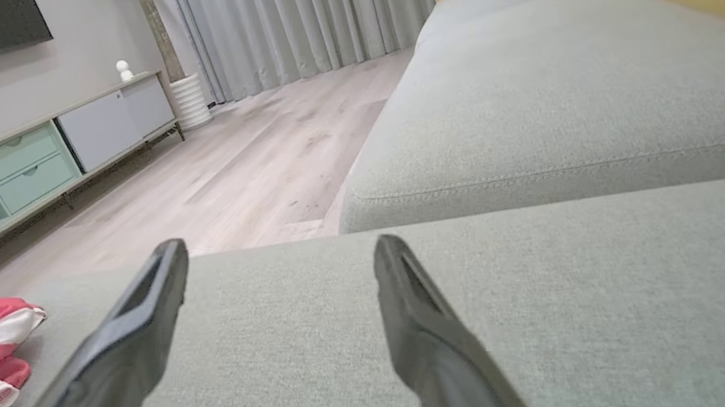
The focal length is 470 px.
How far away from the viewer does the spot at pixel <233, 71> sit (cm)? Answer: 385.0 cm
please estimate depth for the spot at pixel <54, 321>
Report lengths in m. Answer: 0.421 m
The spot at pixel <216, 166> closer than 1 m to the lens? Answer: no
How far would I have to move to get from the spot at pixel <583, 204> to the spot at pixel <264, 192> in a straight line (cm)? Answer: 139.9 cm
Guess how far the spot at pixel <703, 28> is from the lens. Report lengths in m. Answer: 0.739 m
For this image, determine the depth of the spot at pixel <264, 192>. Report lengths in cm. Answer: 168.5 cm
